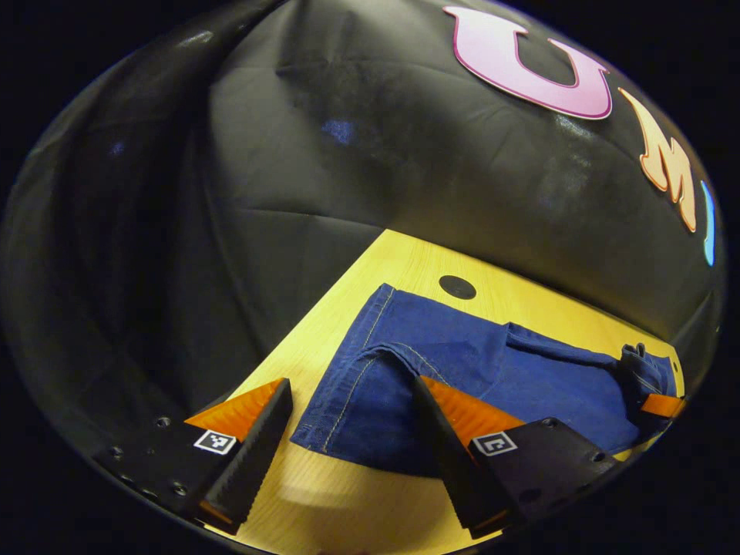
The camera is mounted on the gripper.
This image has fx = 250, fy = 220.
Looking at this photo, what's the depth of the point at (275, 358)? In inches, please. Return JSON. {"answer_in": 6.3}
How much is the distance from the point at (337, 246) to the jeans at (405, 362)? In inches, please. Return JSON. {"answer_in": 13.7}
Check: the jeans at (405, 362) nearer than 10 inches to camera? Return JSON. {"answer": true}
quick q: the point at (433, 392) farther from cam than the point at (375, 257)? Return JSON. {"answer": false}
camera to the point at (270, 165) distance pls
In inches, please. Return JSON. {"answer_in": 15.2}
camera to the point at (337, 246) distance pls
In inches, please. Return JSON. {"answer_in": 18.4}
